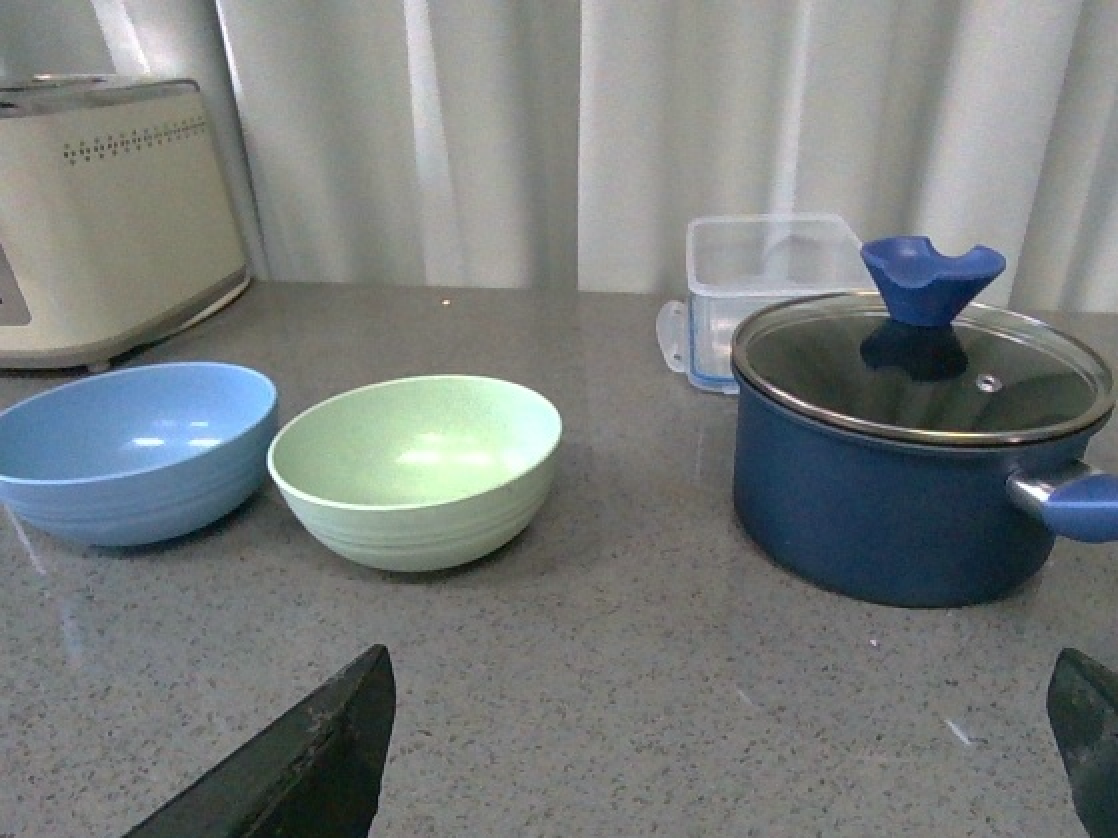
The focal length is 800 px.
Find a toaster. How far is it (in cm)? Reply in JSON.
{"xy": [123, 249], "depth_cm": 56.3}
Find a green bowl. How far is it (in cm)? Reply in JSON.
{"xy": [421, 471], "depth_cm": 41.7}
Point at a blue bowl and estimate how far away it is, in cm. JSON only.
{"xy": [153, 485], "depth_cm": 33.6}
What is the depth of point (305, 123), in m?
0.674
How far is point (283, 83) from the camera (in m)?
0.654
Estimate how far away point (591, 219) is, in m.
0.696
